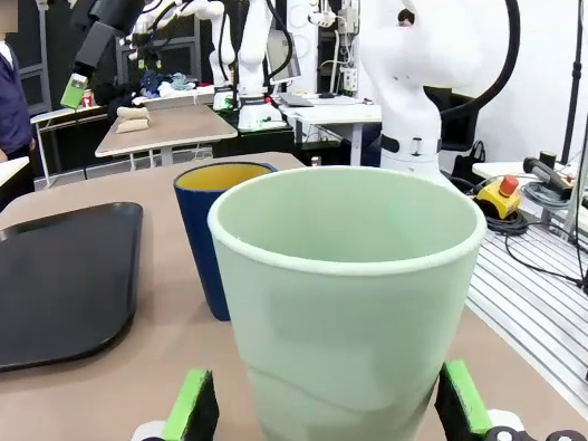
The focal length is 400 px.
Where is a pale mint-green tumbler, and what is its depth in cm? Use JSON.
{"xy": [363, 365], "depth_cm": 10.1}
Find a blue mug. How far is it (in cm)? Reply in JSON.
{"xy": [201, 194], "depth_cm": 26.6}
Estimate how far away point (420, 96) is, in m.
0.695
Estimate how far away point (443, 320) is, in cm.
10.3
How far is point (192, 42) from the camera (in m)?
3.783
